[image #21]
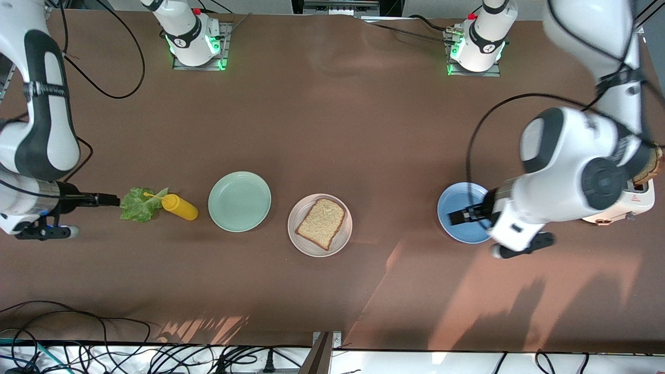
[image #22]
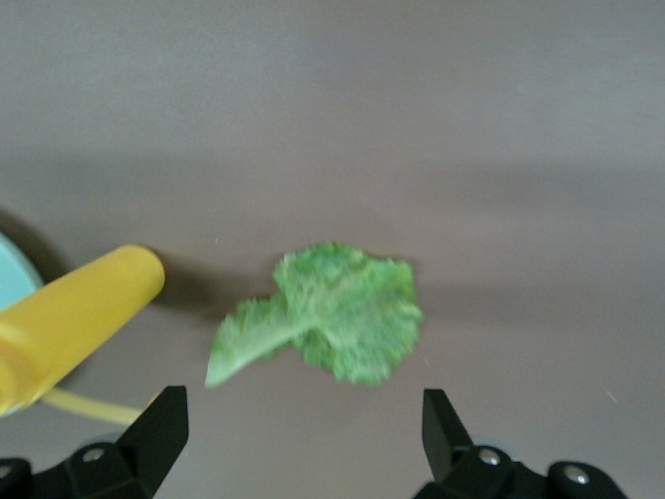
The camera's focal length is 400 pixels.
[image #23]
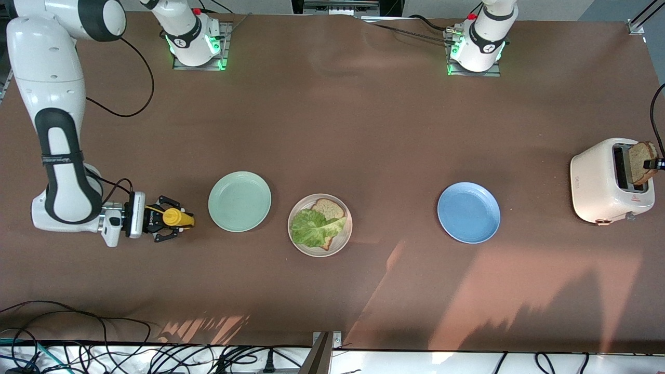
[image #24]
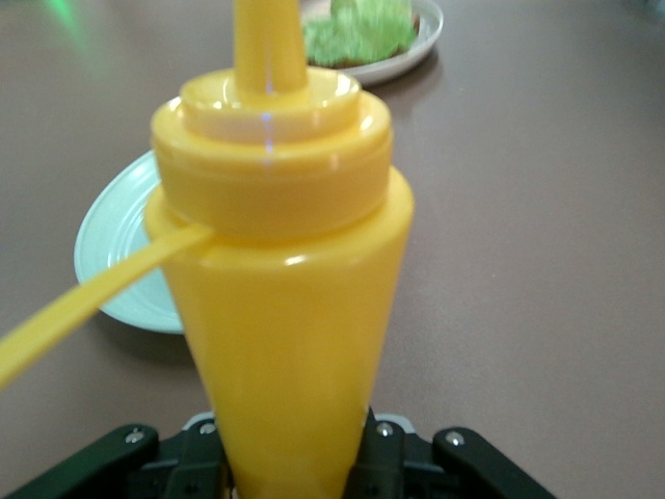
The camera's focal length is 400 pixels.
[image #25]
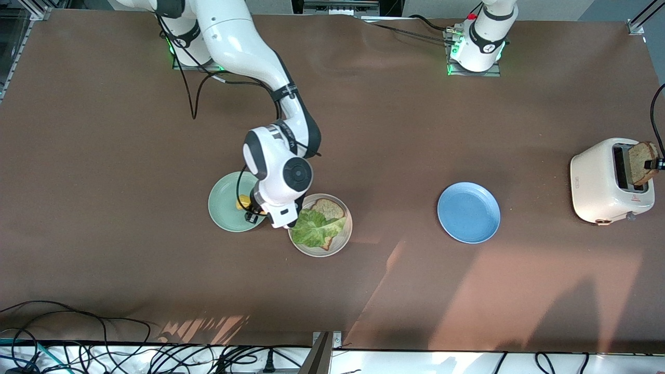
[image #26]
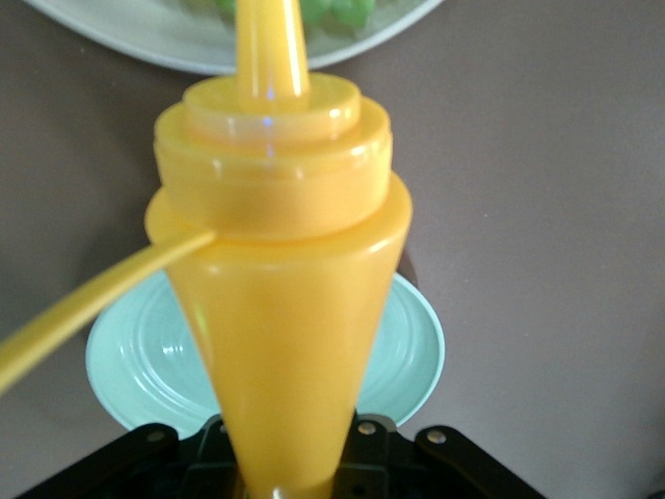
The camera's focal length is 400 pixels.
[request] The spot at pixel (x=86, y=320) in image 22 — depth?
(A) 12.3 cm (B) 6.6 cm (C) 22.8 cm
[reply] (C)
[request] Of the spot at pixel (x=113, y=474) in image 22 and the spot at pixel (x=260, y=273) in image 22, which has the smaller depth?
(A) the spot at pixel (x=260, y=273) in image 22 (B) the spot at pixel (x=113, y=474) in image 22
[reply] (B)
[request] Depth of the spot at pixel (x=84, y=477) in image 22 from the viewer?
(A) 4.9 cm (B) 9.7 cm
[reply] (B)
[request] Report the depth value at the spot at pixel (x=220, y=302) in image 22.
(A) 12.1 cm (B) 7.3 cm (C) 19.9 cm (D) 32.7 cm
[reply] (D)
